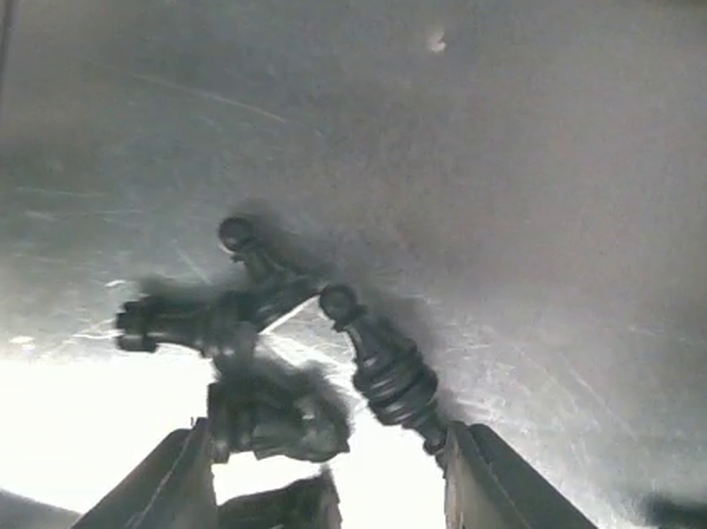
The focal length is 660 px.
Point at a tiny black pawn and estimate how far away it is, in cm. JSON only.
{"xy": [280, 288], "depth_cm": 13.1}
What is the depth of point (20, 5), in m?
0.14
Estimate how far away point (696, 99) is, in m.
0.13
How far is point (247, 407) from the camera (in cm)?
13.6
